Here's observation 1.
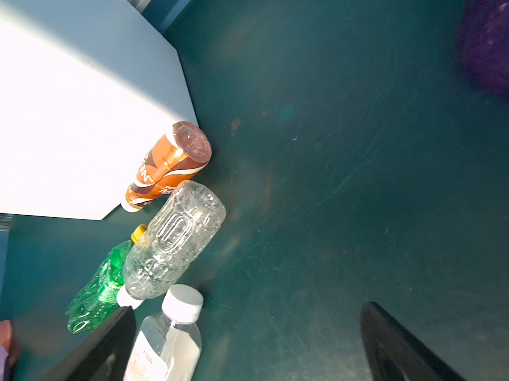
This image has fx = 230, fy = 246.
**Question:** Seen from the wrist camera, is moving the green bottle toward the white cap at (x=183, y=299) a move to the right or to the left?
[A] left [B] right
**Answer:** B

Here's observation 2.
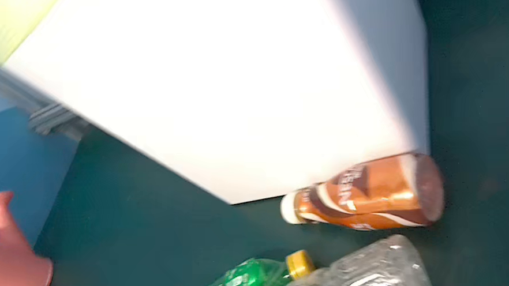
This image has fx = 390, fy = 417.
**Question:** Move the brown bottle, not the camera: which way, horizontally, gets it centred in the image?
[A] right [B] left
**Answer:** B

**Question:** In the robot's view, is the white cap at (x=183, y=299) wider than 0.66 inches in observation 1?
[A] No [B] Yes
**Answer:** B

